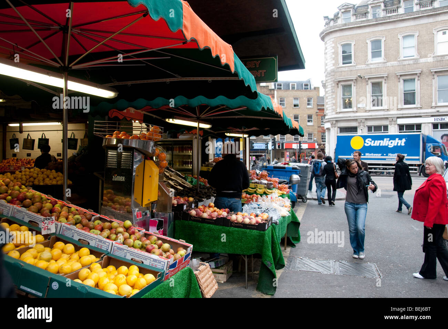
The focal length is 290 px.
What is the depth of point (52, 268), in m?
2.400
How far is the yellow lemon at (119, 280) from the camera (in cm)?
243.4
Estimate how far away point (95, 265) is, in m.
2.600
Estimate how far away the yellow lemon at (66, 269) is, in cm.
242.4
